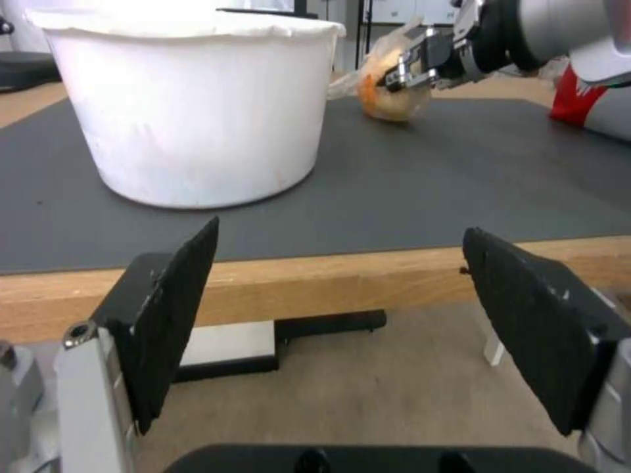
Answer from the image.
**the depth at the bowl @ column 190, row 98? Tell me briefly.**
Estimated at 197 mm.

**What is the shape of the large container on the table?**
The large container is round, with sides that taper towards the base.

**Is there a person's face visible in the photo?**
No, there is no person's face visible in the photo.

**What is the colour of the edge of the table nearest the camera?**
The nearest edge of the table is a light wooden brown.

**Could you figure out which of the surface at column 110, row 179 and the surface at column 373, row 66 is farther away? Tell me briefly.**
It would be the surface at column 373, row 66.

**Work out which of the surface at column 51, row 238 and the surface at column 354, row 180 is closer to the camera. Tell me briefly.**
That would be the surface at column 51, row 238.

